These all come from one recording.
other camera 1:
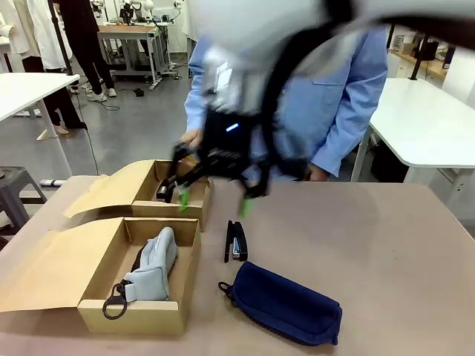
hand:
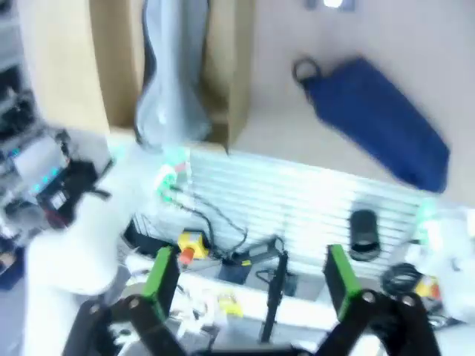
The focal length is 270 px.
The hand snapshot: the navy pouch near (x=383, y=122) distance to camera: 9.6 inches
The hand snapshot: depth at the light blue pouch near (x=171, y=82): 9.6 inches
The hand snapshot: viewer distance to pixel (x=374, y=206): 23.2 inches
